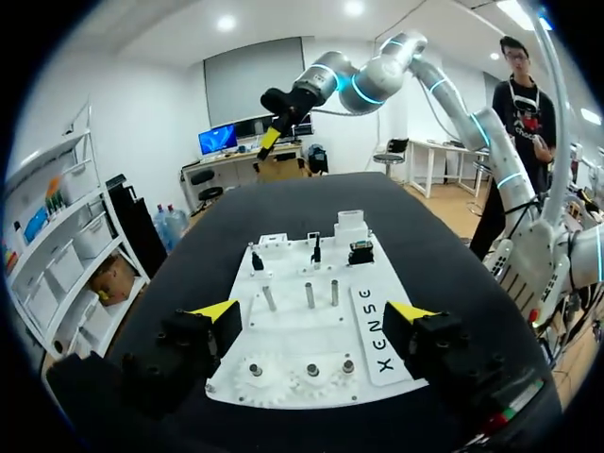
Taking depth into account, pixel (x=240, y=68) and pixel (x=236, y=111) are 0.81 m apart.
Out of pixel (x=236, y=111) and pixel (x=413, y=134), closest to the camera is pixel (x=413, y=134).
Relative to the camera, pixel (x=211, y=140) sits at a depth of 2.60 m.
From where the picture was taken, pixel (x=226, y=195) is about 0.76 m away.
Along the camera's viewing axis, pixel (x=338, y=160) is 2.87 m out.
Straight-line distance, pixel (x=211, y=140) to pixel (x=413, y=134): 2.99 m.
